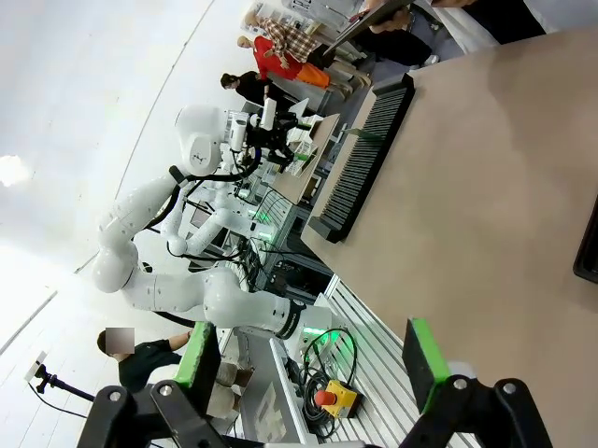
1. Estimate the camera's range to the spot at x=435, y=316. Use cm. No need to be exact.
Close to 47 cm.
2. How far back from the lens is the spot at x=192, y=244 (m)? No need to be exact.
About 1.96 m from the camera.
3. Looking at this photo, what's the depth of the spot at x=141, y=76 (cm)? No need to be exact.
About 422 cm from the camera.
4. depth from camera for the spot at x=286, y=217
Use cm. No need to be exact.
Roughly 204 cm.
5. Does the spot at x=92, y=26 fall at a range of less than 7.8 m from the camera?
Yep.
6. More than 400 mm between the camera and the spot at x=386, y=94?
Yep.
